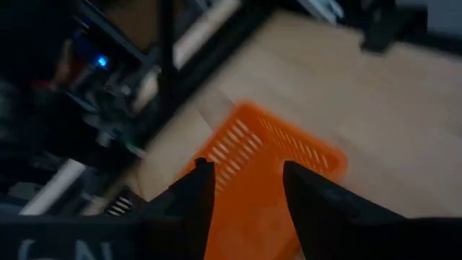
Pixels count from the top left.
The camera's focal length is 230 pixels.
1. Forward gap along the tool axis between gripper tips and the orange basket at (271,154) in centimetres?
about 12.4 cm
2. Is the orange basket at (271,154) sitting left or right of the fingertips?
right
